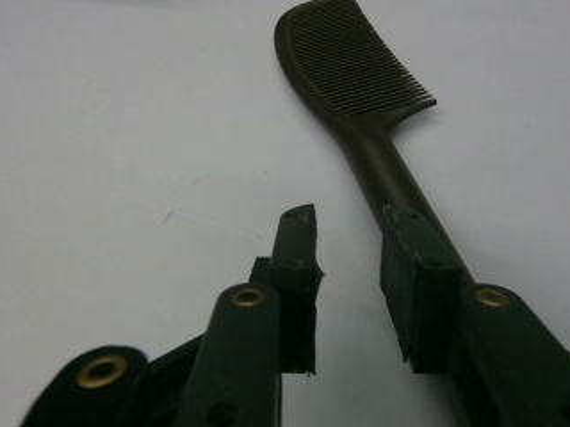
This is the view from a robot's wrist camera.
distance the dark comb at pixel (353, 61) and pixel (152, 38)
12.8 cm
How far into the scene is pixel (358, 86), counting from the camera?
16.7 cm
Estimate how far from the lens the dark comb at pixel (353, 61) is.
17.9 cm
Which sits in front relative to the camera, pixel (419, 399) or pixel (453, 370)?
pixel (453, 370)
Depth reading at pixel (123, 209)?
17.2 cm
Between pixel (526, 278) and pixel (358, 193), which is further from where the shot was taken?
pixel (358, 193)
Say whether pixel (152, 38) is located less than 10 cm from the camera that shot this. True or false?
false
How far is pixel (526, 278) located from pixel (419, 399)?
5.2 cm
